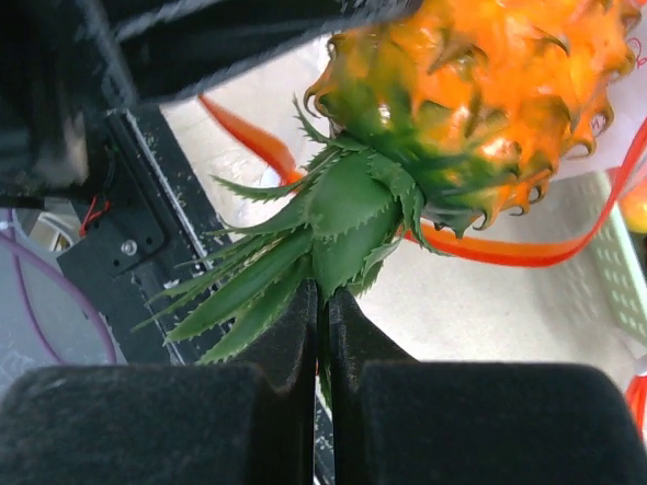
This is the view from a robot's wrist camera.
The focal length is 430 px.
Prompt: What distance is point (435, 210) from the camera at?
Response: 5.8 inches

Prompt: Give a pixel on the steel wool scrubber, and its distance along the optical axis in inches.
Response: Not in frame

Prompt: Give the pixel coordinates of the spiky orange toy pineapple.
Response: (496, 71)

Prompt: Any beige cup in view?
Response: No

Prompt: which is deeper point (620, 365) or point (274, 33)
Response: Point (620, 365)

